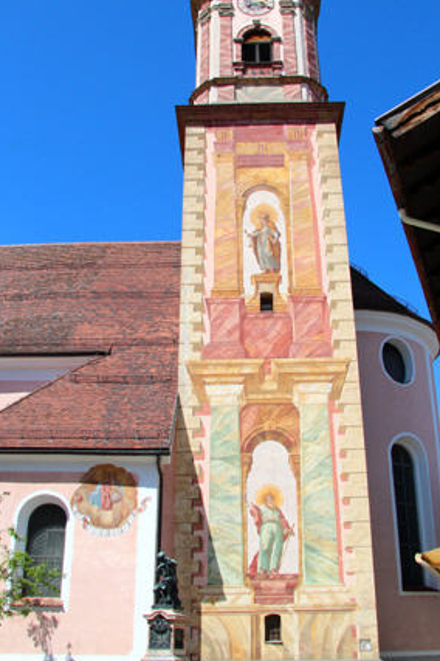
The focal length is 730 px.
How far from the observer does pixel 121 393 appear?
17.5 metres

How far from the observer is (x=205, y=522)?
16.3 meters

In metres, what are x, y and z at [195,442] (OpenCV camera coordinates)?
(-0.55, 2.57, 16.96)

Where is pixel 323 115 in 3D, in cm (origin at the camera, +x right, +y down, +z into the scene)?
(296, -616, 2079)

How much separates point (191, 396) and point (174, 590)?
196 inches

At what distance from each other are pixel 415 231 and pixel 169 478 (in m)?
9.71

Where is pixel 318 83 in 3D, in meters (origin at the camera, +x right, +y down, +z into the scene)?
(3.00, -7.55, 22.07)

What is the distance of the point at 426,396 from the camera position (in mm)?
20158

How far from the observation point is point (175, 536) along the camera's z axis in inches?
638

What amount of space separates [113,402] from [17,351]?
3.48m

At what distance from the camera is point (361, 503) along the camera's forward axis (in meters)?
16.3

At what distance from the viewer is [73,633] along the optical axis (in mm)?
14659

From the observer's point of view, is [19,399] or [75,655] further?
[19,399]

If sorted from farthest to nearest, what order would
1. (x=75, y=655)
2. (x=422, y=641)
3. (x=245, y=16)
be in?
(x=245, y=16) → (x=422, y=641) → (x=75, y=655)

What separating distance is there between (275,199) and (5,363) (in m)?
8.36

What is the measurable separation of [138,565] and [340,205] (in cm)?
1041

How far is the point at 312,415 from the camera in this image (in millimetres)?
17065

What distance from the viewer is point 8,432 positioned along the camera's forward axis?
637 inches

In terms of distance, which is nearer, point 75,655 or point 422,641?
point 75,655

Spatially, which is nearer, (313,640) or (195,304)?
(313,640)

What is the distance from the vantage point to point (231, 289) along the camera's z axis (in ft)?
61.4

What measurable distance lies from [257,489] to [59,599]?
4.72m

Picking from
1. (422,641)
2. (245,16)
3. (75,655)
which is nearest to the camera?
(75,655)
